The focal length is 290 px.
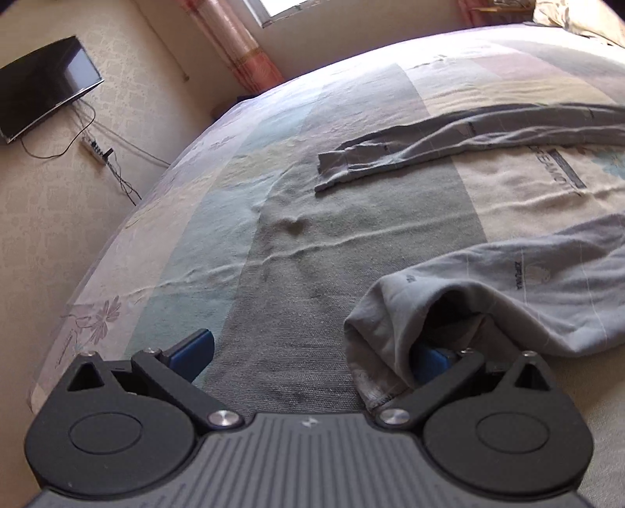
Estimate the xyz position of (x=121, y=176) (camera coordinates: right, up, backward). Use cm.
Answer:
(-105.7, 49.2, -134.4)

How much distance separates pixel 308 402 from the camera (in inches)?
7.09

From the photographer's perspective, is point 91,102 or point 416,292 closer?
point 416,292

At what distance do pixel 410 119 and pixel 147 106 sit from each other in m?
1.897

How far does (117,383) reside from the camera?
6.7cm

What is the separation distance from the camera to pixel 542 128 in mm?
231

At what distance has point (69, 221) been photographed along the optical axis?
103.2 centimetres

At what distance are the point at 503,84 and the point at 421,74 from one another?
21.4 cm

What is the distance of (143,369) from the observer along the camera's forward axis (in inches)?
3.13

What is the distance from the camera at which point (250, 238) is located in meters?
0.344

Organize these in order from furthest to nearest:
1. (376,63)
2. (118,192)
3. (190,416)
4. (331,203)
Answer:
(118,192) → (376,63) → (331,203) → (190,416)

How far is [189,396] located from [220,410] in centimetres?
1.2

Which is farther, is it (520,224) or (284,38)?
(284,38)

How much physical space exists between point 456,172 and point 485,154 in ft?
0.162

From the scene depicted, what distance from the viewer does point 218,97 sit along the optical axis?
2.123 metres

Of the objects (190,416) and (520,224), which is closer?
(190,416)

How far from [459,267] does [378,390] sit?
3.63 inches

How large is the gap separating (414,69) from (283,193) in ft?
1.645

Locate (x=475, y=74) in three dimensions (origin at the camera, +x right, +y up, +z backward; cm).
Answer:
(32.9, 37.3, -41.2)

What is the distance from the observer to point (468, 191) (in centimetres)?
23.3

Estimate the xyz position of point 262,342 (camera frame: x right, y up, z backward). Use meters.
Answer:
(-0.039, -0.065, -0.234)

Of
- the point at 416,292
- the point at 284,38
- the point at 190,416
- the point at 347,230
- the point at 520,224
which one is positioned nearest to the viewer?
the point at 190,416

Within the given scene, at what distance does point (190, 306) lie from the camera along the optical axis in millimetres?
315
